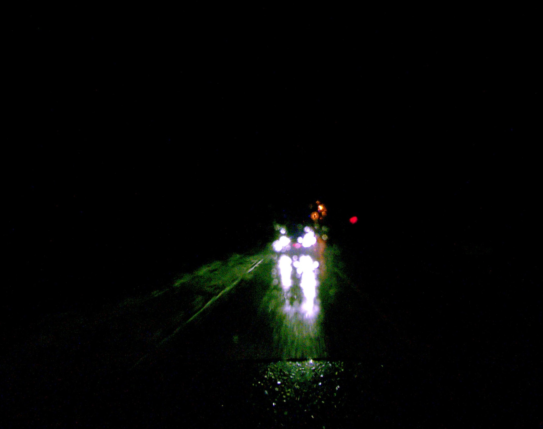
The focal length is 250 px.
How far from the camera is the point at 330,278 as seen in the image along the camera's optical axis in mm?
8041

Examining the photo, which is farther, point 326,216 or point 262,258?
point 326,216

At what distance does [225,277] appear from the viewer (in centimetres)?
853

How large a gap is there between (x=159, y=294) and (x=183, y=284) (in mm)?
1153

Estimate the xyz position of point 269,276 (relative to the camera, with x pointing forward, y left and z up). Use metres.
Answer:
(8.82, 0.07, -2.19)

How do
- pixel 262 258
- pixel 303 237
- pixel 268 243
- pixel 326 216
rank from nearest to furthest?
pixel 262 258 → pixel 303 237 → pixel 268 243 → pixel 326 216

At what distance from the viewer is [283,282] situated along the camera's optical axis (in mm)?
7931

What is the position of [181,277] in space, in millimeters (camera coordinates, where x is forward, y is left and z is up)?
(7886, 2726, -1933)

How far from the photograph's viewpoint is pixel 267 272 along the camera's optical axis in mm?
9638

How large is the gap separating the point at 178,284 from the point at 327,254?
10.4m

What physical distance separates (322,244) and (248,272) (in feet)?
59.0

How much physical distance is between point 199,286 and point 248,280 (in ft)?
5.87

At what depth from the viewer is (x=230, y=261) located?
11.9 meters

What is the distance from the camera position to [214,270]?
963 cm

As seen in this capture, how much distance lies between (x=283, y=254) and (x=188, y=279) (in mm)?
8939

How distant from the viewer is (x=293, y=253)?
1691 centimetres

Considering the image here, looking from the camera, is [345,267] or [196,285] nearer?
[196,285]

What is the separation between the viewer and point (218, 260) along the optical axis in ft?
39.8

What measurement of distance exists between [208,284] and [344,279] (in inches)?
165

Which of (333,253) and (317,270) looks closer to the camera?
(317,270)

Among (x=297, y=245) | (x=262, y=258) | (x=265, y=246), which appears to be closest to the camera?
(x=262, y=258)

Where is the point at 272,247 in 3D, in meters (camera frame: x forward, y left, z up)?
(20.47, -0.05, -2.71)

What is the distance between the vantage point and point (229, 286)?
7.22 metres
